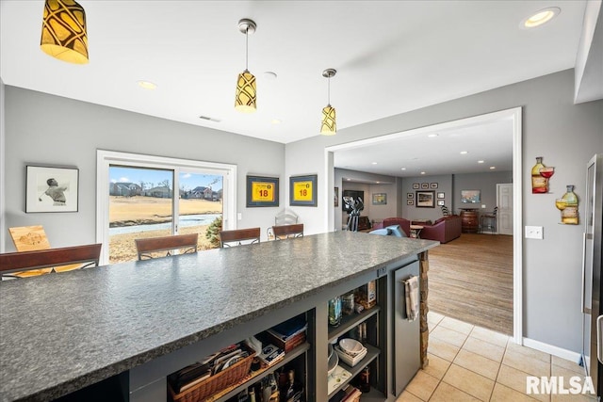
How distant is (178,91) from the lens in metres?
2.54

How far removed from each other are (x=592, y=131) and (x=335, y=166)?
234 inches

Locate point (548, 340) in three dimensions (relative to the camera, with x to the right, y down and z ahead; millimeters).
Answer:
(2215, 1249, 2113)

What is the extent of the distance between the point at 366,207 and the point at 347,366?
1064 centimetres

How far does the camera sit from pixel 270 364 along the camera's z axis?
0.99 metres

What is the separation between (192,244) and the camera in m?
1.86

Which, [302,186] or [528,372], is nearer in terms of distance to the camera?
[528,372]

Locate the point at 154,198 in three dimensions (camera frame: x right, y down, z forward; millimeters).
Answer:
(-2086, -40, 3359)

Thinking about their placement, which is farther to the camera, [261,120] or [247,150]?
[247,150]

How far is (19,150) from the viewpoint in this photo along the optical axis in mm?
2402

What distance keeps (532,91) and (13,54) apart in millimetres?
4477

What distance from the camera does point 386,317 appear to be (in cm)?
154

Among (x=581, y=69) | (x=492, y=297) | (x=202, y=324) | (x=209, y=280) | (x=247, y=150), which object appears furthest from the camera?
(x=247, y=150)

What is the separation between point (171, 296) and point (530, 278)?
2960 mm

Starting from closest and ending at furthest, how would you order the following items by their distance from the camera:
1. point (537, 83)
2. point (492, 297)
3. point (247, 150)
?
point (537, 83) < point (492, 297) < point (247, 150)

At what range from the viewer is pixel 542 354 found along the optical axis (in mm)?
2094

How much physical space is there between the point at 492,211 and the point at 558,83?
28.8 feet

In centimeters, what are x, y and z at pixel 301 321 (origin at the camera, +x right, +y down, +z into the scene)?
(0, 61, 119)

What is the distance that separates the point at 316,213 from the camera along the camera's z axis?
420 centimetres

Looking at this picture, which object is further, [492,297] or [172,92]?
[492,297]

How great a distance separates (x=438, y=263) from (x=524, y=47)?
4.15 metres

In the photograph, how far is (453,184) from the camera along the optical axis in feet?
32.7

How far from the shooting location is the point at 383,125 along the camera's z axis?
3328 millimetres
